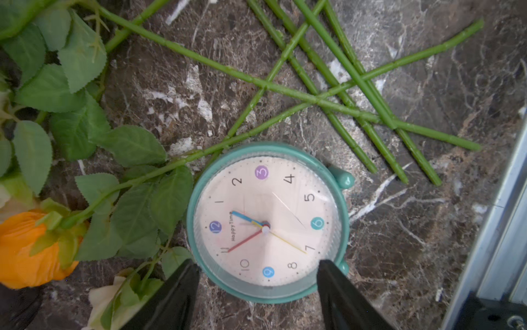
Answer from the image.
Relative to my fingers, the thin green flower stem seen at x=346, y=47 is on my right.
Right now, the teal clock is 4.0 centimeters from the gripper tips.
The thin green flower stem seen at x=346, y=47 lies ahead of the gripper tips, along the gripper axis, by 9.9 centimeters.
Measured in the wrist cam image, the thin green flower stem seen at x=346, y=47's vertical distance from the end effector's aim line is 9.9 centimeters up.
